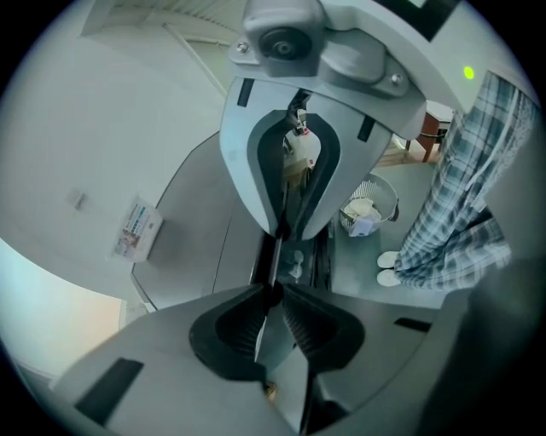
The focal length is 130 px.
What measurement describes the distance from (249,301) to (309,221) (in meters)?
0.081

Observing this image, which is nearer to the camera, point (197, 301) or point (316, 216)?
point (197, 301)

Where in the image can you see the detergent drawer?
(299,261)

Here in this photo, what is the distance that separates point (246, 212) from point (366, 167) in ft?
0.407

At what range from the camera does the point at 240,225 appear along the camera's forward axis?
14.2cm

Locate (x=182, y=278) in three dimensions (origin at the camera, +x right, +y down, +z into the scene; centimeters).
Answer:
(-12.4, 8.1, 15.0)

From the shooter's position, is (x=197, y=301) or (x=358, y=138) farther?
(x=358, y=138)

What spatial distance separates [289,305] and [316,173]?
10.0 cm

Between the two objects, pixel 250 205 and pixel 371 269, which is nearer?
pixel 250 205

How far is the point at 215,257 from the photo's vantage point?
136mm

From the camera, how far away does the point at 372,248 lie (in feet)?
2.241

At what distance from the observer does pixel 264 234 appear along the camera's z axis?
0.398 feet

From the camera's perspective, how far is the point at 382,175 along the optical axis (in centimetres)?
88.5

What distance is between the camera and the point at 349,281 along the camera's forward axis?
26.06 inches

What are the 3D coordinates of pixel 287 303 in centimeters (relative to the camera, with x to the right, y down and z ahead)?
(1.1, 5.5, 7.5)

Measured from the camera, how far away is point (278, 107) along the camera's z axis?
0.072m

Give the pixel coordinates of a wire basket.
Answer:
(368, 208)

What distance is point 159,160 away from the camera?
678 millimetres

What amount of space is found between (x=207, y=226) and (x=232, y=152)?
0.114 m
